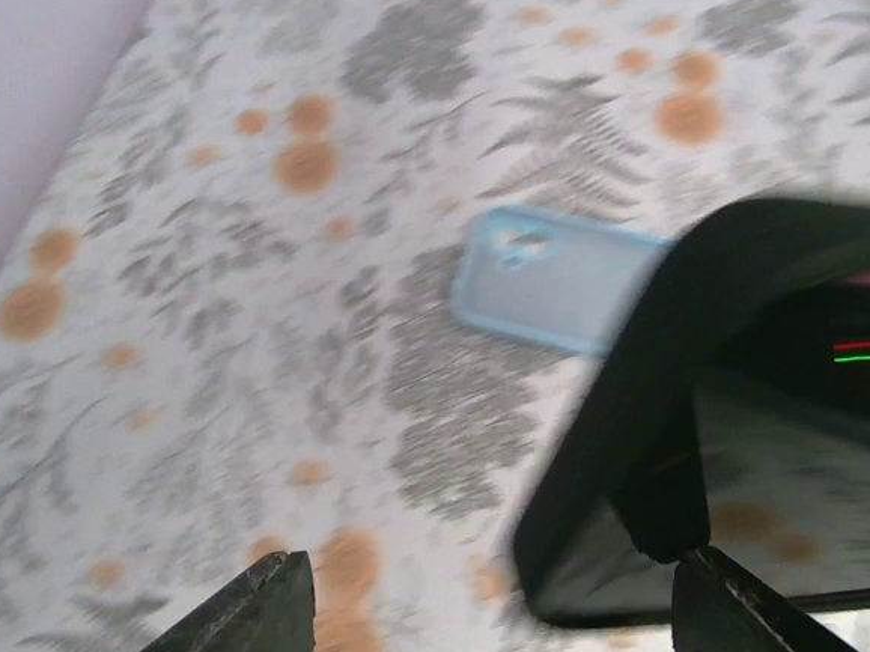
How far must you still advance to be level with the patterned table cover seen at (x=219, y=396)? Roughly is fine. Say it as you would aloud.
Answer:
Two hundred thirty-two millimetres
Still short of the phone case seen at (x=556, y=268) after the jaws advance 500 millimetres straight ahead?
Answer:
No
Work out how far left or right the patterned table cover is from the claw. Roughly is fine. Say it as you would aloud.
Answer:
One hundred forty-four millimetres to the left
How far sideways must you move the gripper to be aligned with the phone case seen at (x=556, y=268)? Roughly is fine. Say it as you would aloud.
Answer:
Thirty-nine millimetres to the right
